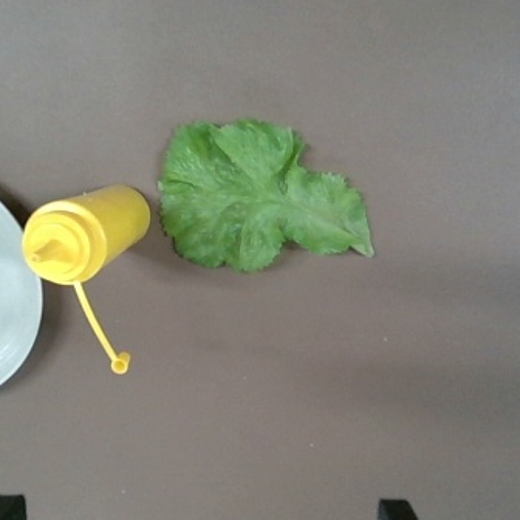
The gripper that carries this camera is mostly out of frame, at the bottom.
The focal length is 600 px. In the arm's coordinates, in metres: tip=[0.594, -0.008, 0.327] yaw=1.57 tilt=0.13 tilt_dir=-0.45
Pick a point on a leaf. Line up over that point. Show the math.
Leaf: pixel (240, 198)
Going straight down, the gripper lands at: (251, 279)
Offset right in the image ≈ -0.007 m
Offset up in the image ≈ 0.064 m
Image right, in the arm's axes = (cos(yaw), sin(yaw)) = (cos(1.57), sin(1.57)) = (0.001, 1.000)
Image up, in the arm's axes = (-sin(yaw), cos(yaw)) = (-1.000, 0.001)
Move = offset right × image right + offset up × image up = -0.007 × (0.001, 1.000) + 0.064 × (-1.000, 0.001) = (-0.064, -0.007) m
New position = tip + move = (0.594, -0.008) + (-0.064, -0.007) = (0.530, -0.015) m
Length of the move = √((-0.064)² + (-0.007)²) = 0.064 m
Lined up before moving (within 0.02 m)? 0.064 ≥ 0.02, so no
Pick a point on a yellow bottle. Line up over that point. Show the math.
Yellow bottle: pixel (76, 234)
Going straight down, the gripper lands at: (251, 279)
Offset right in the image ≈ -0.087 m
Offset up in the image ≈ 0.055 m
Image right, in the arm's axes = (cos(yaw), sin(yaw)) = (cos(1.57), sin(1.57)) = (0.001, 1.000)
Image up, in the arm's axes = (-sin(yaw), cos(yaw)) = (-1.000, 0.001)
Move = offset right × image right + offset up × image up = -0.087 × (0.001, 1.000) + 0.055 × (-1.000, 0.001) = (-0.055, -0.087) m
New position = tip + move = (0.594, -0.008) + (-0.055, -0.087) = (0.539, -0.095) m
Length of the move = √((-0.055)² + (-0.087)²) = 0.103 m
Lined up before moving (within 0.02 m)? 0.103 ≥ 0.02, so no
